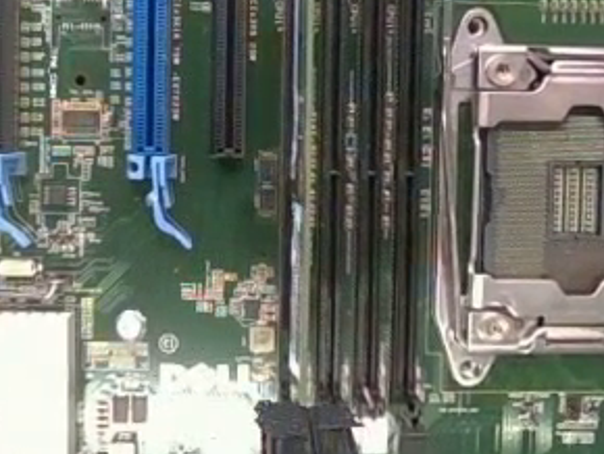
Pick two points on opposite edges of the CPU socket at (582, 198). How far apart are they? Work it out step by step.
True span ≈ 8.4 cm
Edge pixels: (582, 48), (582, 352)
Span in pixels = 352 − 48 = 304 px
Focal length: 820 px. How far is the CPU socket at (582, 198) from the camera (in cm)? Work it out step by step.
Distance = focal length × true span ÷ span in pixels = 820 × 8.4 ÷ 304 = 22.7 cm
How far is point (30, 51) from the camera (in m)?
0.221
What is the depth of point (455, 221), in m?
0.224
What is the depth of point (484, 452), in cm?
23.1
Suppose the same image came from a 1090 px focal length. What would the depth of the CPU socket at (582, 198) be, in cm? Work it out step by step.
Distance = focal length × true span ÷ span in pixels = 1090 × 8.4 ÷ 304 = 30.1 cm
